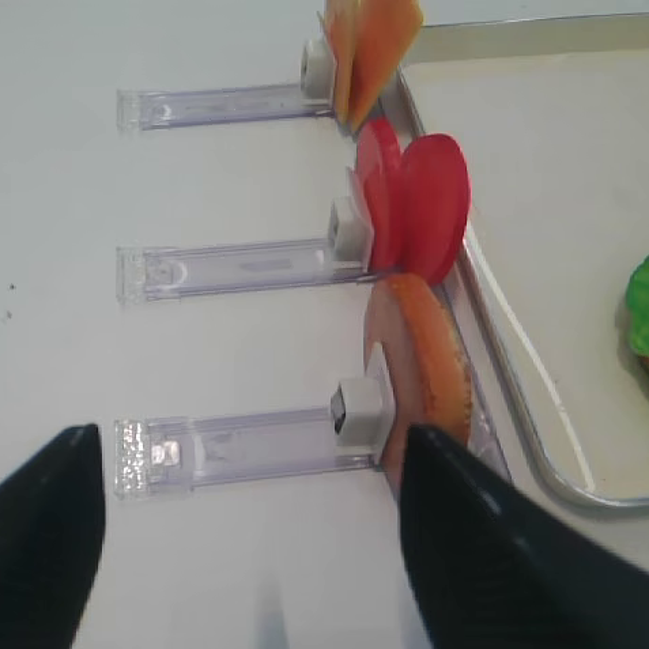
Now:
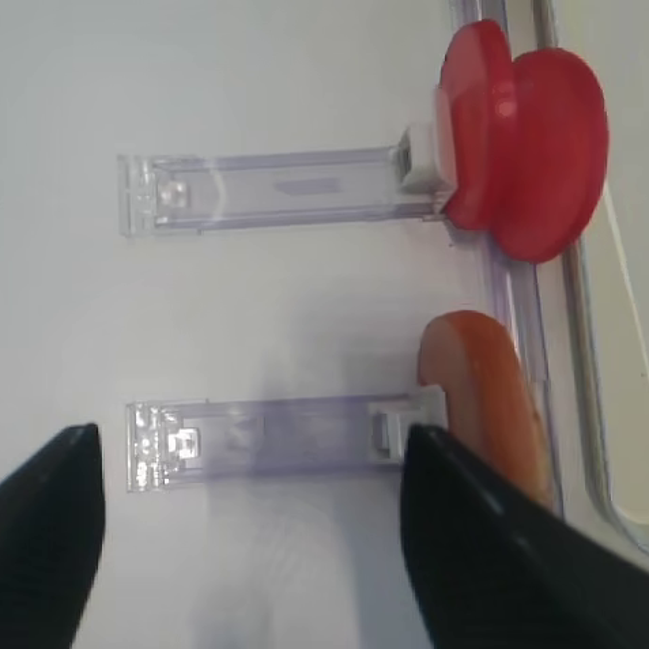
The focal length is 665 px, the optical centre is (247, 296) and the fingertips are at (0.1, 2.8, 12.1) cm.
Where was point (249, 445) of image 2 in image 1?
[226, 455]
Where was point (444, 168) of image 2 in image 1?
[362, 220]
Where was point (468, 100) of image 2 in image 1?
[373, 177]
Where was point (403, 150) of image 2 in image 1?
[333, 223]
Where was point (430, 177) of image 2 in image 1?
[354, 234]
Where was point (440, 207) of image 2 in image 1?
[367, 265]
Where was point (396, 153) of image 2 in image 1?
[329, 228]
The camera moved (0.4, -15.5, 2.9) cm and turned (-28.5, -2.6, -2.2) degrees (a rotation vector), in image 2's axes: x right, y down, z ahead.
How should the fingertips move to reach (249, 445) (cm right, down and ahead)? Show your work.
Same point in image 1: (226, 455)
Lens distortion: small
Without the rotation = (226, 455) rotated by (28.5, 2.6, 2.2) degrees = (257, 117)
Parallax in y = 117 - 445 = -328 px
Pixels from centre = 117 - 296 = -179 px
Depth = (focal length * move down - pixels from centre * move ahead) / parallax = (665 * (-15.5) - (-179) * 2.9) / (-328) = (-10307.5 - (-519.1)) / (-328) = -9788.4 / (-328) = 29.8 cm
Right of the camera = (x - centre x) * depth / focal length = (249 - 247) * 29.8 / 665 = 0.1 cm
Down from the camera = (y - centre y) * depth / focal length = (445 - 296) * 29.8 / 665 = 6.7 cm
Offset = (right, down, depth) - fingertips = (0.1, 6.7, 29.8) - (0.1, 2.8, 12.1) = (0.0, 3.9, 17.7) cm
Between the fingers? no
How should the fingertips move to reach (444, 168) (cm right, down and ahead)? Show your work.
Same point in image 1: (362, 220)
Lens distortion: small
Without the rotation = (362, 220) rotated by (28.5, 2.6, 2.2) degrees = (433, -166)
Parallax in y = -166 - 168 = -334 px
Pixels from centre = -166 - 296 = -462 px
Depth = (focal length * move down - pixels from centre * move ahead) / parallax = (665 * (-15.5) - (-462) * 2.9) / (-334) = (-10307.5 - (-1339.8)) / (-334) = -8967.7 / (-334) = 26.8 cm
Right of the camera = (x - centre x) * depth / focal length = (444 - 247) * 26.8 / 665 = 7.9 cm
Down from the camera = (y - centre y) * depth / focal length = (168 - 296) * 26.8 / 665 = -5.2 cm
Offset = (right, down, depth) - fingertips = (7.9, -5.2, 26.8) - (0.1, 2.8, 12.1) = (7.8, -8.0, 14.7) cm
Between the fingers? no
